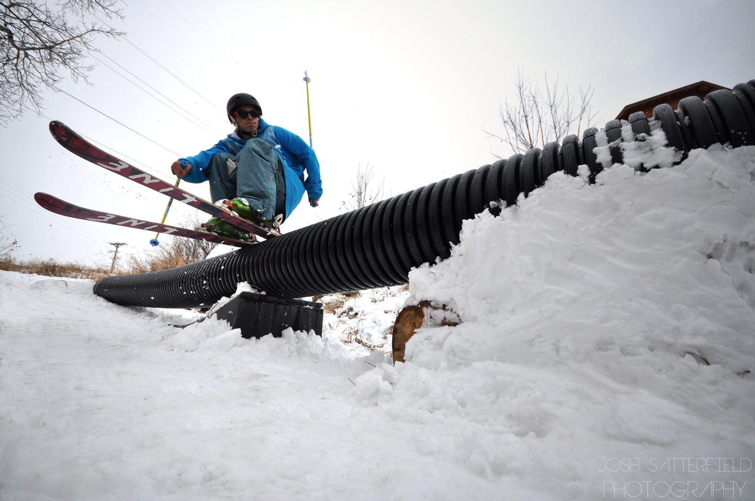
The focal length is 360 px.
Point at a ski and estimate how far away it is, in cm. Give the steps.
Location: (147, 179)
Edges: (50, 131), (279, 235)
Size in the image = sqrt((279 - 50)**2 + (235 - 131)**2) = 252 px
Real size ~ 101.9 cm
Depth = focal length * real size / size in the image = 360 * 101.9 / 252 = 145.6 cm
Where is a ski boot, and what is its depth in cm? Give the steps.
Location: (251, 213)
Edges: (220, 200), (279, 227)
Size in the image = sqrt((279 - 220)**2 + (227 - 200)**2) = 65 px
Real size ~ 30.7 cm
Depth = focal length * real size / size in the image = 360 * 30.7 / 65 = 170.0 cm
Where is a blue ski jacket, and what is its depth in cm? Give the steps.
Location: (285, 151)
Edges: (179, 159), (319, 170)
Size in the image = sqrt((319 - 179)**2 + (170 - 159)**2) = 140 px
Real size ~ 78.0 cm
Depth = focal length * real size / size in the image = 360 * 78.0 / 140 = 200.6 cm
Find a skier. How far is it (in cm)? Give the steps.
Location: (254, 170)
Edges: (178, 159), (322, 193)
Size in the image = sqrt((322 - 178)**2 + (193 - 159)**2) = 148 px
Real size ~ 77.9 cm
Depth = focal length * real size / size in the image = 360 * 77.9 / 148 = 189.5 cm
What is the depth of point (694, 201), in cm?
84.0
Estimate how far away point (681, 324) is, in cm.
76.9
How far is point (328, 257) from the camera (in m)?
1.487
